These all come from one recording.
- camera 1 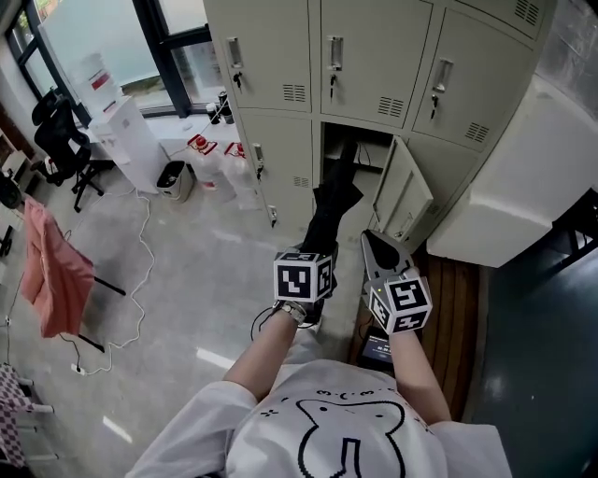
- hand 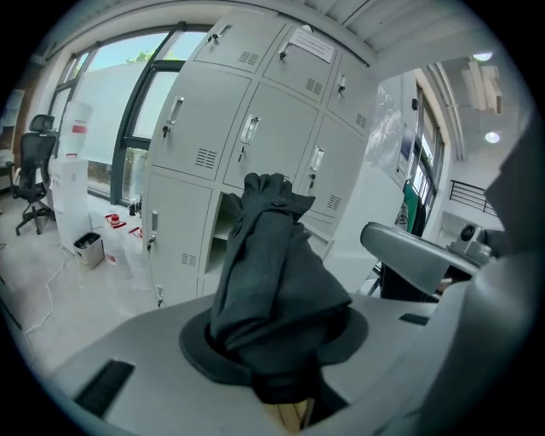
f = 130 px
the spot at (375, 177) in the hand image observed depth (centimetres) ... 52.8
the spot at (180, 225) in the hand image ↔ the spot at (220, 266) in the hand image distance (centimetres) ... 30.7
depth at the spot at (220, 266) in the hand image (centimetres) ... 63.0
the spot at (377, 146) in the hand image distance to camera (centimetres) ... 54.2
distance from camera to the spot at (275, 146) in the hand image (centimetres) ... 44.2
